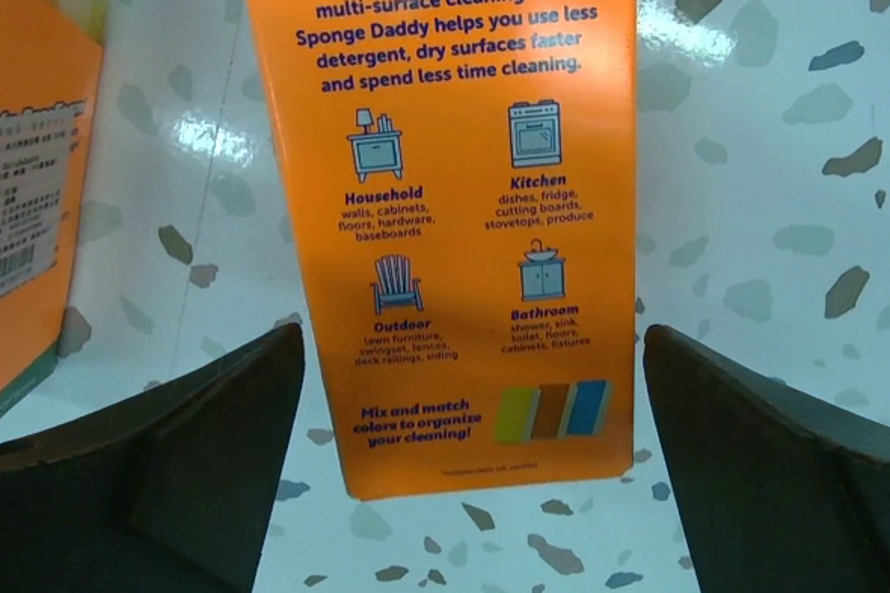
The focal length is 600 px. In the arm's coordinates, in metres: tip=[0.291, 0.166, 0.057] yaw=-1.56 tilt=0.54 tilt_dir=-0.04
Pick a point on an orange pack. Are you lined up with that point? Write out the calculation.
Orange pack: pixel (444, 36)
Where the gripper would land: (472, 340)
Gap right in the picture ≈ -0.005 m
Gap up in the picture ≈ 0.070 m
Picture right, in the arm's axes = (cos(yaw), sin(yaw)) = (cos(-1.56), sin(-1.56)) = (0.011, -1.000)
Picture up, in the arm's axes = (-sin(yaw), cos(yaw)) = (1.000, 0.011)
Move = gap right × picture right + gap up × picture up = -0.005 × (0.011, -1.000) + 0.070 × (1.000, 0.011) = (0.070, 0.006) m
Goal = tip + move = (0.291, 0.166) + (0.070, 0.006) = (0.361, 0.172) m
Length of the move = √(0.070² + 0.006²) = 0.070 m
Lined up (within 0.02 m)? 0.070 ≥ 0.02, so no
